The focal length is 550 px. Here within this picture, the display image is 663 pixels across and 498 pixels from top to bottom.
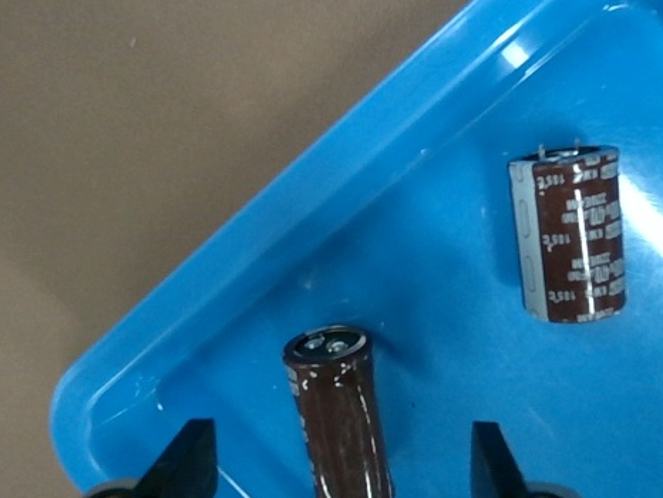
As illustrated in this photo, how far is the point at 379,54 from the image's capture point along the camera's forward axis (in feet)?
0.553

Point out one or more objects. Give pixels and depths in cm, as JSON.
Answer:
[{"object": "tray", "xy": [346, 209], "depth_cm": 17.2}, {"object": "dark brown capacitor", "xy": [340, 427], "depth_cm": 17.4}]

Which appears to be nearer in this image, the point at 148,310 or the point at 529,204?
the point at 529,204

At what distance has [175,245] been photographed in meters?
0.200

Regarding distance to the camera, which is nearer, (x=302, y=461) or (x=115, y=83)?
(x=115, y=83)

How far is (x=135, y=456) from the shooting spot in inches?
8.04

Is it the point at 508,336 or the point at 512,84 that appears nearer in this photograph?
the point at 512,84

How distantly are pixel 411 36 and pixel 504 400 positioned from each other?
0.411ft

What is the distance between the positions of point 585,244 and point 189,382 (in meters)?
0.148

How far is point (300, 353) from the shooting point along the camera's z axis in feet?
0.588

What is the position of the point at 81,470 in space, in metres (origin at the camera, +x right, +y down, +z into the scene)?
(-0.085, 0.076, 0.195)

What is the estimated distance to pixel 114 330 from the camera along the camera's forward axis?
17.7cm

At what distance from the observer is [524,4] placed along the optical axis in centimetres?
12.9

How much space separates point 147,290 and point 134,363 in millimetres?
35

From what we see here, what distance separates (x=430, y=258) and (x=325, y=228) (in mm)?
36

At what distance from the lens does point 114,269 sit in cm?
20.7

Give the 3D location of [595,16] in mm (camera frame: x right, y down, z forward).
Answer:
(75, -66, 150)

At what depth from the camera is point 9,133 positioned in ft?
0.659
